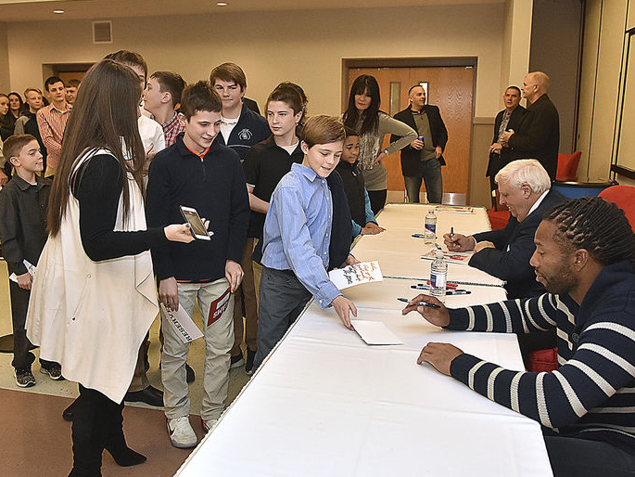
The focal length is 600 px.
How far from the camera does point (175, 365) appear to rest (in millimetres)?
2490

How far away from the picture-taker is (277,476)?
1153 millimetres

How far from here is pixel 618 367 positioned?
4.27 ft

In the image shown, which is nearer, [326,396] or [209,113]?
[326,396]

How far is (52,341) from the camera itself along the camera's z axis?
201cm

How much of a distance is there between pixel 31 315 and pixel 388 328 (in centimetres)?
122

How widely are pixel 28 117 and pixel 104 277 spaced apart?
536 centimetres

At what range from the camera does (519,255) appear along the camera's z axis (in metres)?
2.50

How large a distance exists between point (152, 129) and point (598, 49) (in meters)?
5.70

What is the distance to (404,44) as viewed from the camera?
817cm

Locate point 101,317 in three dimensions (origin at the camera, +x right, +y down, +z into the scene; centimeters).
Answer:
(-71, 26, 198)

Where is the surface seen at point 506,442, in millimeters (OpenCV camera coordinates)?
(409, 440, 1274)

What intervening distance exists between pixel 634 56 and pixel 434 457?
16.3ft

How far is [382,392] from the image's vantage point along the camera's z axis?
1500mm

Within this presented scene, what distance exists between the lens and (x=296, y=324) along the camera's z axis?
6.49 feet

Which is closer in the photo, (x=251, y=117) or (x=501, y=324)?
(x=501, y=324)

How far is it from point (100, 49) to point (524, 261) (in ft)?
28.5

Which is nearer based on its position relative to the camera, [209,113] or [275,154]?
[209,113]

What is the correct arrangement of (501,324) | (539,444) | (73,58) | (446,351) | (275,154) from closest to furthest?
(539,444) → (446,351) → (501,324) → (275,154) → (73,58)

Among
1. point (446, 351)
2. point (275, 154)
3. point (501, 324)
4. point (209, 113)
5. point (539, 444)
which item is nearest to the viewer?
point (539, 444)

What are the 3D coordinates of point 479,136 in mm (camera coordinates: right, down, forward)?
(2215, -1385, 8080)

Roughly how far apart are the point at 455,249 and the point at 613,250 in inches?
68.2

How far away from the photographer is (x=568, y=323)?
1725mm
